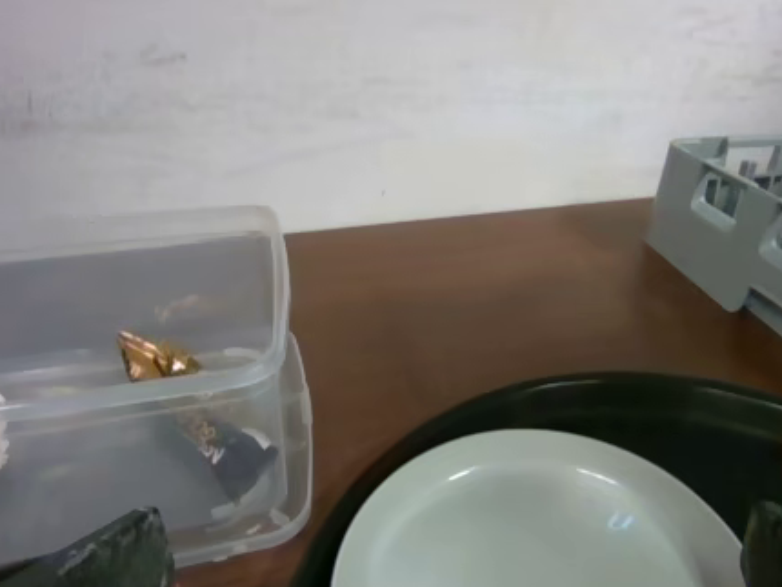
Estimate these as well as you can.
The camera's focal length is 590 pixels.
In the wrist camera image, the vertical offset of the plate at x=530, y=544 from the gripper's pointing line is 15.4 cm down.
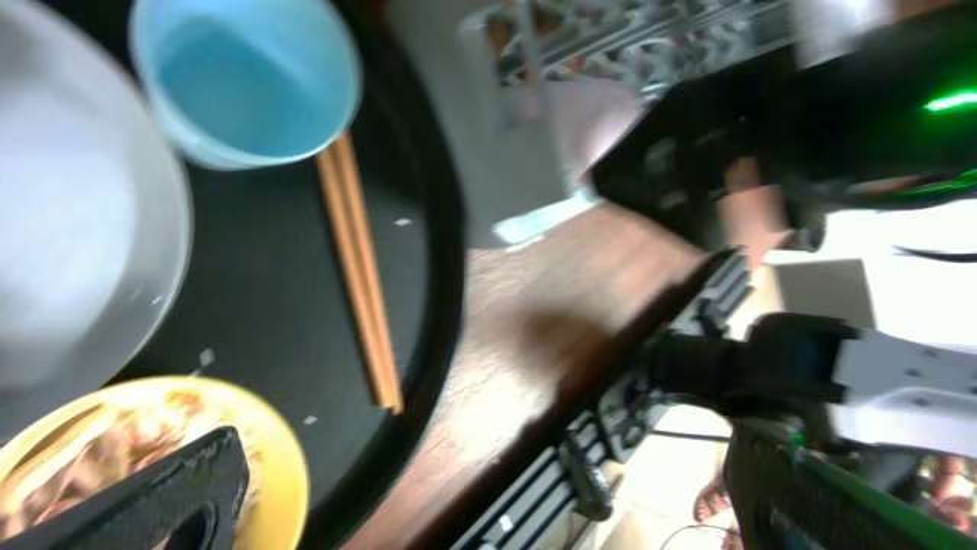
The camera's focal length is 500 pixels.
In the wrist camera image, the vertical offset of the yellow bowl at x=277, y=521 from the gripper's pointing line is 14.0 cm down.
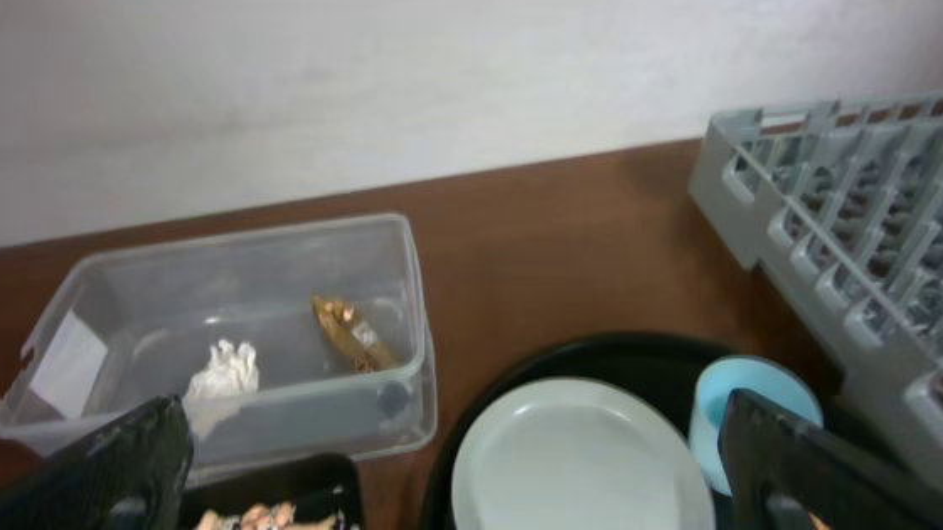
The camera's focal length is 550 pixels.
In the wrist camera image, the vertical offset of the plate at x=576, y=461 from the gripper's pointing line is 28.7 cm down.
